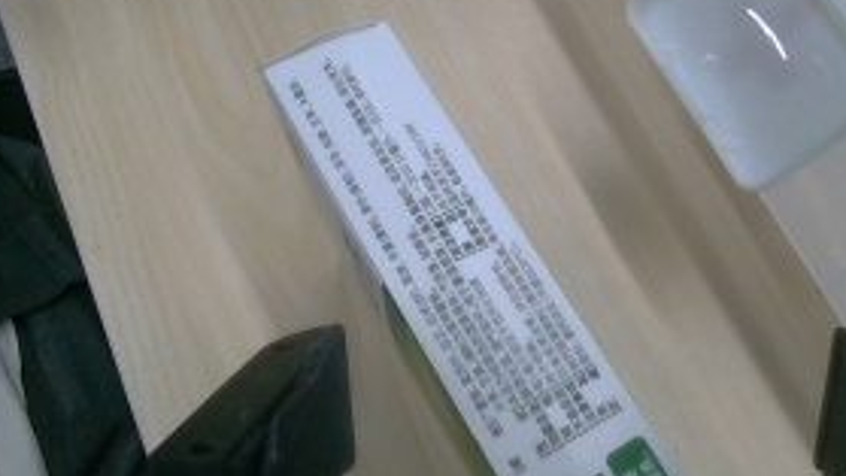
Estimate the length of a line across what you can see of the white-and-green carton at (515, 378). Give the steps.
Actual size ≈ 2.6 cm
Edge pixels: (460, 414), (585, 334)
Apparent size = sqrt((585 - 460)^2 + (414 - 334)^2) = 148 px
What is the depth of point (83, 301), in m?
0.294
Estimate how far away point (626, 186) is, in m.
0.234
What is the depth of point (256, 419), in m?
0.072
